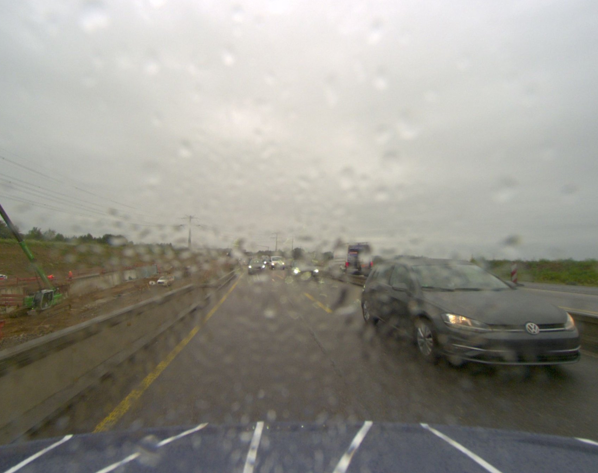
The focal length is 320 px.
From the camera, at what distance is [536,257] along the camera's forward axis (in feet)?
95.0

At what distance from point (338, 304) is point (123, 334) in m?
7.72

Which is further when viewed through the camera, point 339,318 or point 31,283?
point 31,283

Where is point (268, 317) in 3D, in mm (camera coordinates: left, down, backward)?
(896, 2305, -8843)

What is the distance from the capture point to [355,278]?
18.3m

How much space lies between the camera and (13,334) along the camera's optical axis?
2317 centimetres

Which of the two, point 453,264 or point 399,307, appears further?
point 453,264

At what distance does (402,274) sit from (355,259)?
1512 cm

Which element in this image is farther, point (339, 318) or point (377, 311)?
point (339, 318)

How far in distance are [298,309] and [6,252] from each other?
184ft

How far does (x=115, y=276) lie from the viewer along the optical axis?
2526 inches

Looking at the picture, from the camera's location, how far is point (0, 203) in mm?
25392

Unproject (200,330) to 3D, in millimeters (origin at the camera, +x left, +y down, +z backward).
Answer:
(2401, 2261, -7360)

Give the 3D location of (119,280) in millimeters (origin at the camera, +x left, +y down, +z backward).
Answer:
(39804, 9654, -66130)

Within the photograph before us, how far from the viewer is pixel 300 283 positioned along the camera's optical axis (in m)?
19.8

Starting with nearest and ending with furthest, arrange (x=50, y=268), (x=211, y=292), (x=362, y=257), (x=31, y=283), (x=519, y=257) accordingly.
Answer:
(x=211, y=292) < (x=362, y=257) < (x=519, y=257) < (x=31, y=283) < (x=50, y=268)

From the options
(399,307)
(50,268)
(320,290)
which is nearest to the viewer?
(399,307)

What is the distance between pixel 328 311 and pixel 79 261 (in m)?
66.7

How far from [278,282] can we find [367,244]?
634 centimetres

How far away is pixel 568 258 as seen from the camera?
26.4 meters

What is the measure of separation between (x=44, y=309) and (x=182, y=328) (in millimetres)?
32268

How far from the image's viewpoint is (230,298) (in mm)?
13179

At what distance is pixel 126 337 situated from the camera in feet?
14.5
